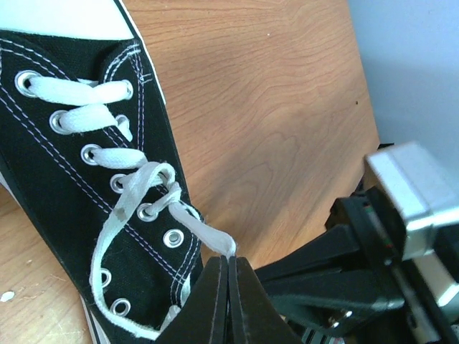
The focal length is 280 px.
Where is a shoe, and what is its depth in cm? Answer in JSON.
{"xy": [90, 163], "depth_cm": 11.7}
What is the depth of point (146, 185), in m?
0.118
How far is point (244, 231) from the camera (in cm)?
24.1
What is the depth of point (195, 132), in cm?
20.9
